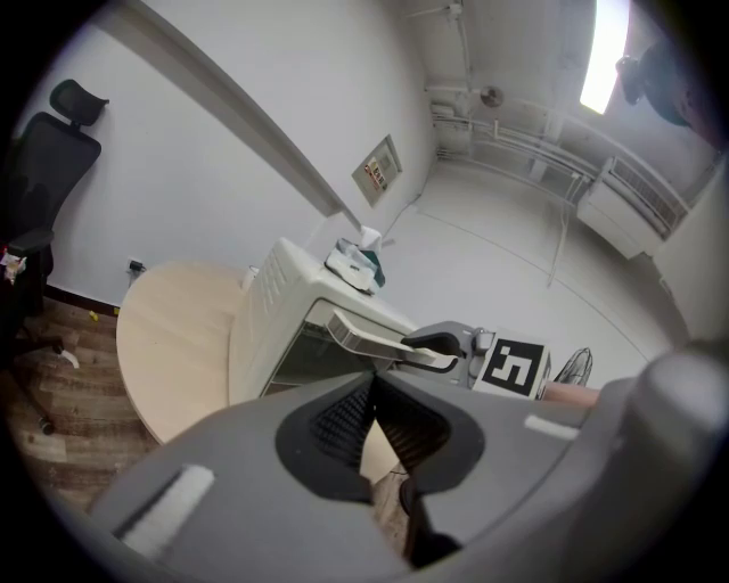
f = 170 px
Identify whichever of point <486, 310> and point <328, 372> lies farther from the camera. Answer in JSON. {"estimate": "point <486, 310>"}
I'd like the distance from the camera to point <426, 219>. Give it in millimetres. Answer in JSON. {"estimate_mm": 1835}
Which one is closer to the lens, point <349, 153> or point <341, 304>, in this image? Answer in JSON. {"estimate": "point <341, 304>"}
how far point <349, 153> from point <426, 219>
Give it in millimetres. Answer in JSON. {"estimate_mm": 1147}
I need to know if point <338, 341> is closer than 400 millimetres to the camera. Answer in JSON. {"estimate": true}
